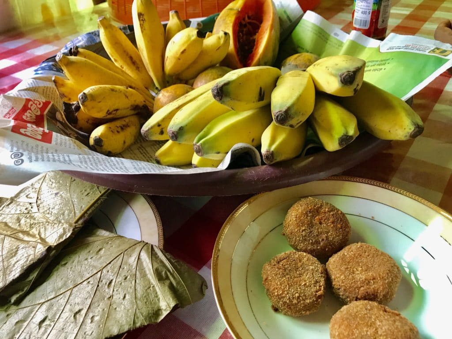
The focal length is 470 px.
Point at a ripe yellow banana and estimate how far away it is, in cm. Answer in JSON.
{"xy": [95, 75], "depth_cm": 54.1}
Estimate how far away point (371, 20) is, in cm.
67.3
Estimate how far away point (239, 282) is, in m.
0.386
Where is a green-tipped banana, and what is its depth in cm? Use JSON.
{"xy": [383, 114], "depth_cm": 42.5}
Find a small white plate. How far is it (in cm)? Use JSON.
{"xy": [130, 217], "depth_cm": 44.7}
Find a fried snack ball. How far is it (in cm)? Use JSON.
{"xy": [363, 274], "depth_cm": 38.2}
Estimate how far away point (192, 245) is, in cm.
44.6
